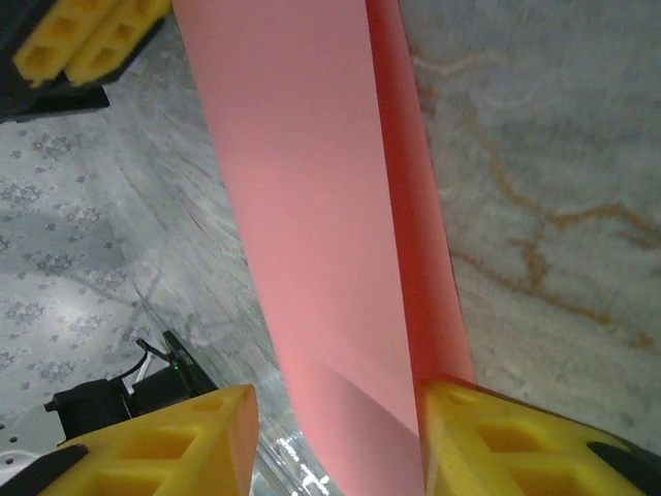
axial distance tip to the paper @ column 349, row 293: 0.9 inches
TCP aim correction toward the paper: Right by 0.1 inches / up by 0.6 inches
